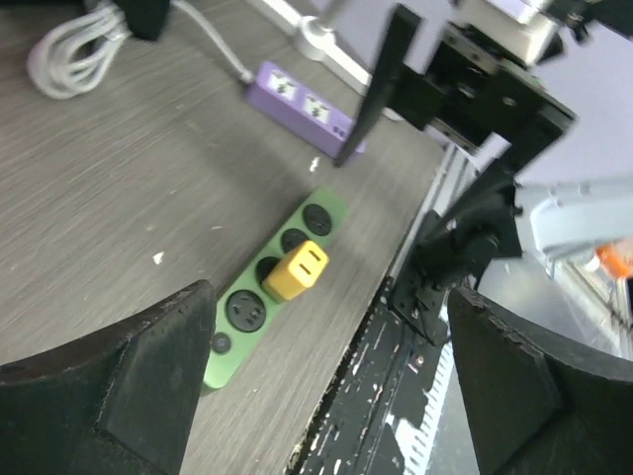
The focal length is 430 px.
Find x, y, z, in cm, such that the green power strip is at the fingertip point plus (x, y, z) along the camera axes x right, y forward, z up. (-7.0, 20.0, -3.8)
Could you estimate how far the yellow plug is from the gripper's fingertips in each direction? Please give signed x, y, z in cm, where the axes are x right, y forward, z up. (-2.8, 19.0, -0.7)
